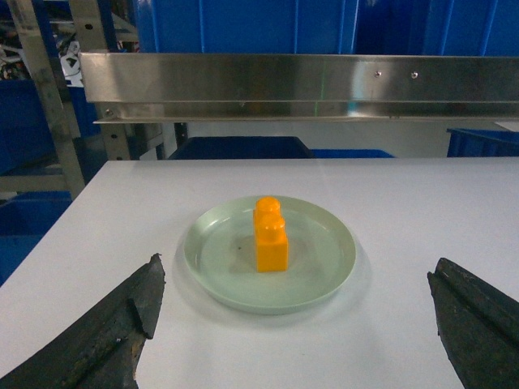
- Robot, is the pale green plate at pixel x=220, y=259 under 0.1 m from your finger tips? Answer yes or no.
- No
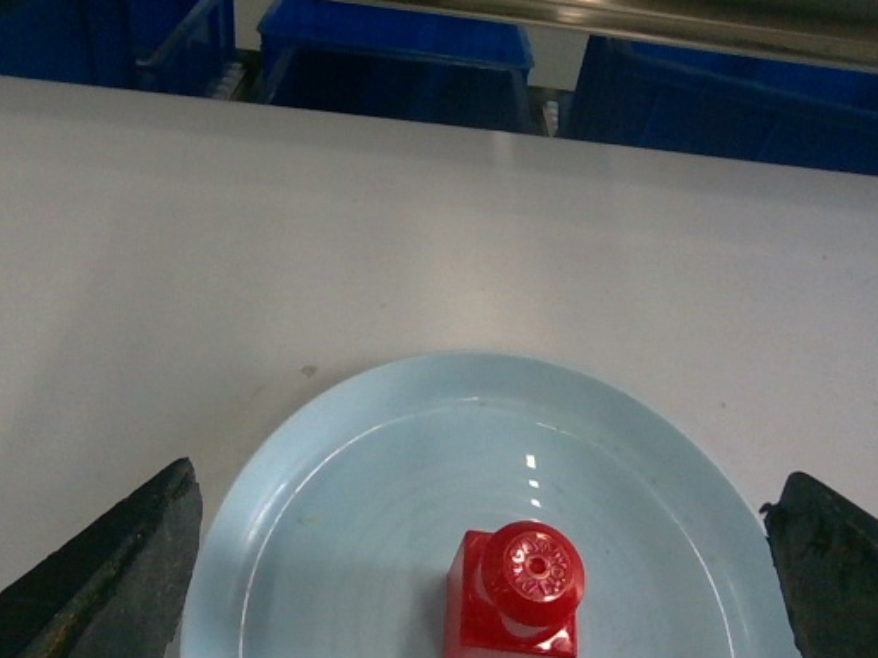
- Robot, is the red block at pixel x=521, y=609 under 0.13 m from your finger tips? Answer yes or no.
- Yes
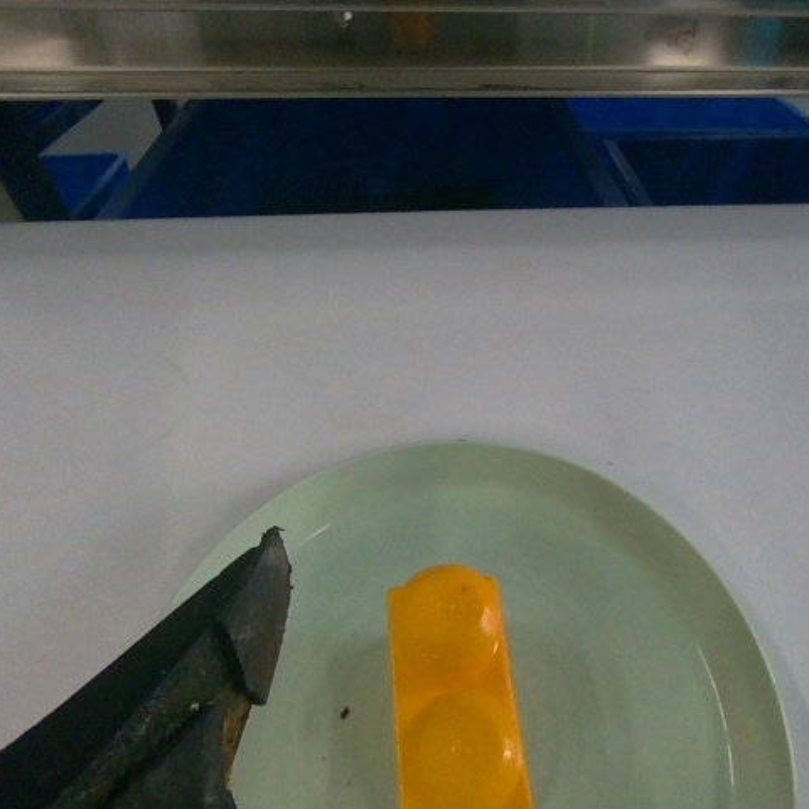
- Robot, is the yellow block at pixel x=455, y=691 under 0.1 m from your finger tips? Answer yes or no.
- Yes
